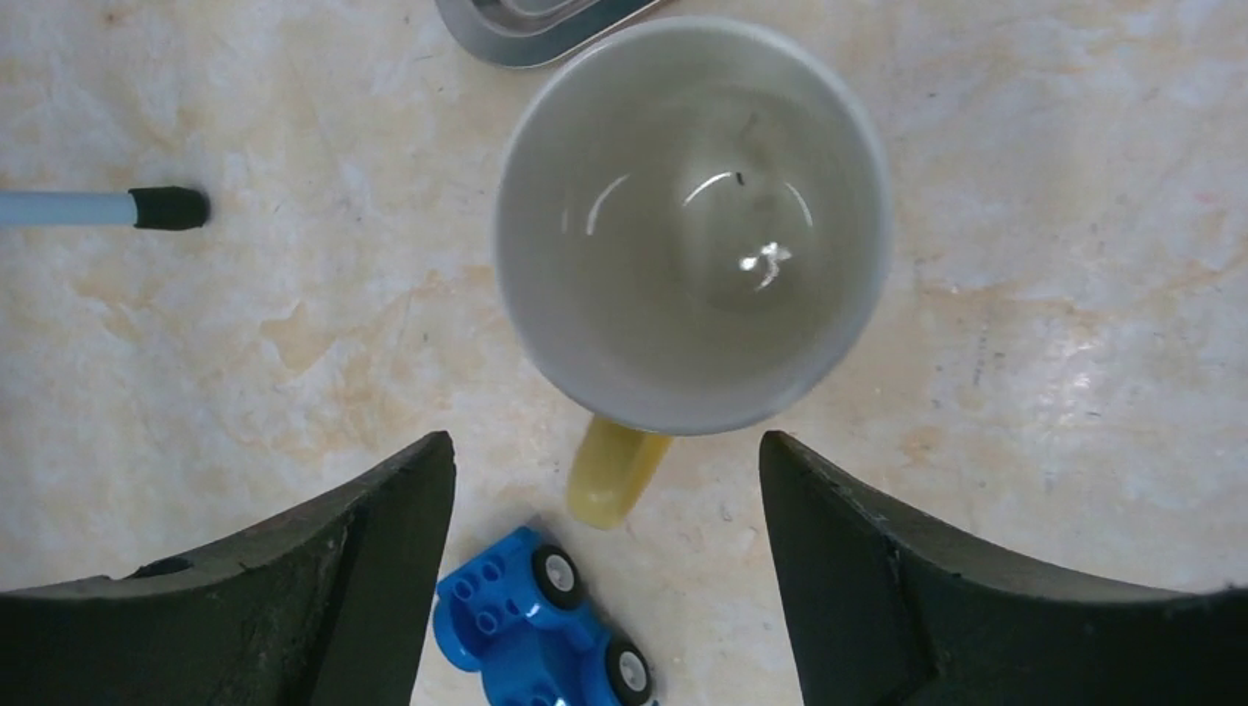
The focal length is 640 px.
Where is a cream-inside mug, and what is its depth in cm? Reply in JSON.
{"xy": [695, 206], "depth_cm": 21.3}
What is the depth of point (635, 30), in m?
0.12
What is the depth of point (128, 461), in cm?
33.5
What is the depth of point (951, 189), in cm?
19.7
